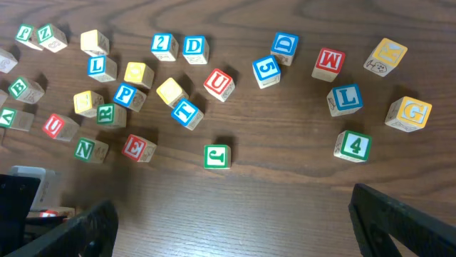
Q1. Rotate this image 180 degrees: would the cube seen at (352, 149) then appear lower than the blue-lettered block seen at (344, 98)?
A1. no

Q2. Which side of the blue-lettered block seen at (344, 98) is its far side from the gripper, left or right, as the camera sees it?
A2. right

